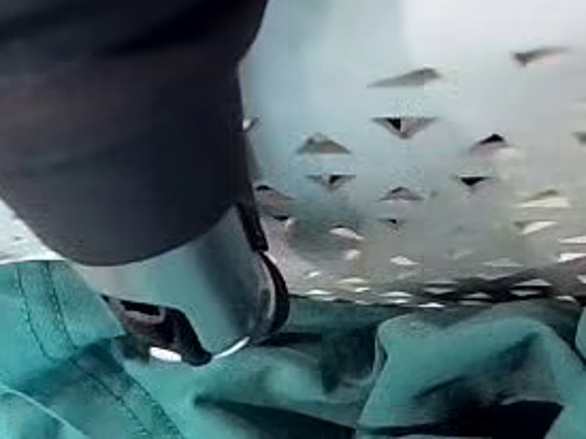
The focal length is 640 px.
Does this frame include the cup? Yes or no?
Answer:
No.
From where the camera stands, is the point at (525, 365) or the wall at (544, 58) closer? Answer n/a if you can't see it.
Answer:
The wall at (544, 58).
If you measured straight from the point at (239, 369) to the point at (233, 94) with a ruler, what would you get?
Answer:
0.083m.
